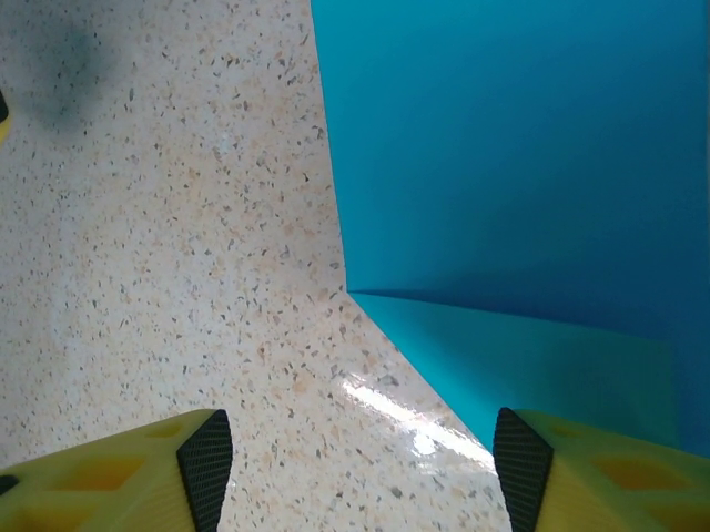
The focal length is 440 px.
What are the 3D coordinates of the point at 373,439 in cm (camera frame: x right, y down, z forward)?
(0.5, 5.5, 14.2)

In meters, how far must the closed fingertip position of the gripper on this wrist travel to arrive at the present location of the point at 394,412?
0.047

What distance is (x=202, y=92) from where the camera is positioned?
0.171m

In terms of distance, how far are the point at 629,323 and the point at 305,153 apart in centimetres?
10.7

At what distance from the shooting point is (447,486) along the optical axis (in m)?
0.130

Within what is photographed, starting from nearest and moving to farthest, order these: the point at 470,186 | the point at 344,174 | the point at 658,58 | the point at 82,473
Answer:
the point at 82,473
the point at 658,58
the point at 470,186
the point at 344,174

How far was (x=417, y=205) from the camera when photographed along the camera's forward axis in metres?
0.128

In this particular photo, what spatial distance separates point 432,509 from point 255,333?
0.086 meters

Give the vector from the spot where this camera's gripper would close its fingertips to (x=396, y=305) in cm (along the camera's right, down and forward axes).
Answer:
(1.1, -2.4, 4.0)

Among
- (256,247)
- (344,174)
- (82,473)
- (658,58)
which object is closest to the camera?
(82,473)

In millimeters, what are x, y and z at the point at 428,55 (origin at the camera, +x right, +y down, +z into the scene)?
(20, -61, 122)

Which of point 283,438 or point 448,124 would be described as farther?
point 283,438

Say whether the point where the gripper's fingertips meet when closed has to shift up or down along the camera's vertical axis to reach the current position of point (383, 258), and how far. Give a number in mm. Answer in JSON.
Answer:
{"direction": "up", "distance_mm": 38}

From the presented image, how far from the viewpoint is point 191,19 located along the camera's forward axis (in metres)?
0.171

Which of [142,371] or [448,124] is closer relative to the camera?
[448,124]

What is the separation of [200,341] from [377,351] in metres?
0.084

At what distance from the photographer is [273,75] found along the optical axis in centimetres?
15.2

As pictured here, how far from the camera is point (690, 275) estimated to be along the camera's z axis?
0.311 ft

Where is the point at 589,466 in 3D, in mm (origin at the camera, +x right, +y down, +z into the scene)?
(36, 30, 66)

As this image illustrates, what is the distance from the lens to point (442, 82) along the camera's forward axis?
12.1 centimetres

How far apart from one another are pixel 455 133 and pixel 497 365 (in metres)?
0.065

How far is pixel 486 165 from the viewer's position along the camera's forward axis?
0.116 meters

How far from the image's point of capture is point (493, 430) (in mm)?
120

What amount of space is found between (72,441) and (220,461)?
0.701 ft

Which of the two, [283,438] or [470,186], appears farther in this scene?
[283,438]

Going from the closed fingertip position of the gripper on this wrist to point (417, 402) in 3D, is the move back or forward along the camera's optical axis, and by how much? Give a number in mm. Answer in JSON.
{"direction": "forward", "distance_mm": 40}

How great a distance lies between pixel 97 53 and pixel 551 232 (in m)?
0.220
